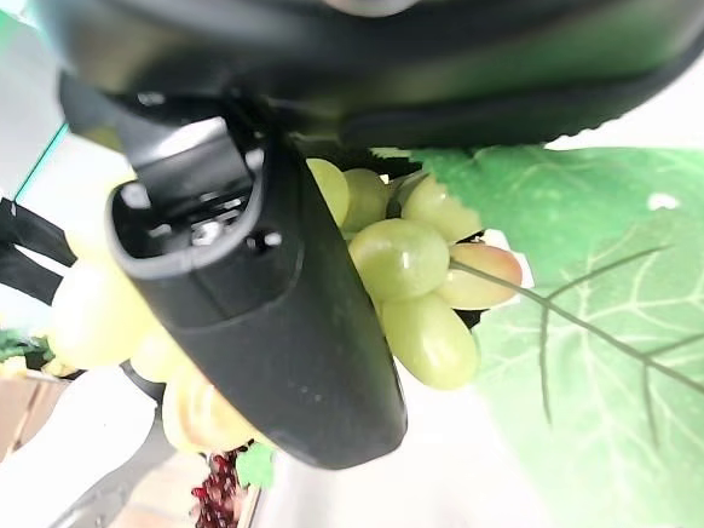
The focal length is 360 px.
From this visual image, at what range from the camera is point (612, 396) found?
10.9 centimetres

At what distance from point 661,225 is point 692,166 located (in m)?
0.02

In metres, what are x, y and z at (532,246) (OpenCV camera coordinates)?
(0.051, -0.005, 0.102)

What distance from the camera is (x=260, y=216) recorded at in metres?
0.05

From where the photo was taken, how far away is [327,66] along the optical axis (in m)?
0.05

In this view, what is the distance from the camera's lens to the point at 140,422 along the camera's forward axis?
0.685 ft

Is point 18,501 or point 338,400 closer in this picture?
point 338,400

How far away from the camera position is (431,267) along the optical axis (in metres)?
0.10

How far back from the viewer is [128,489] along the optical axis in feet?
0.73

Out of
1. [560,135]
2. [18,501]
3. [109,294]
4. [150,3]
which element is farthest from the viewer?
[18,501]

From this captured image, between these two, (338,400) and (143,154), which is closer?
(143,154)

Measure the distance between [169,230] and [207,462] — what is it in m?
0.86

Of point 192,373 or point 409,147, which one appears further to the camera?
point 192,373

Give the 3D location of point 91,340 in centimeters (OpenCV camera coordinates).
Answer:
(-6.3, 1.9, 8.9)

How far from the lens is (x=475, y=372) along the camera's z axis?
4.24 inches

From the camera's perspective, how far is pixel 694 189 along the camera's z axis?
0.10 meters

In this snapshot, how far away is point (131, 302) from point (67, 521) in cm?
20.1

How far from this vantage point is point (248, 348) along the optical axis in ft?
0.22

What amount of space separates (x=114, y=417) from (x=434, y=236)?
8.37 inches

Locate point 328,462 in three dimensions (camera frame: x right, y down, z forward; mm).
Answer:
(-6, 53, 96)

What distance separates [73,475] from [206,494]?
0.64 metres

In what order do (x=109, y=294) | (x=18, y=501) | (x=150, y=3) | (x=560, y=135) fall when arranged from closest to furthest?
(x=150, y=3) < (x=560, y=135) < (x=109, y=294) < (x=18, y=501)
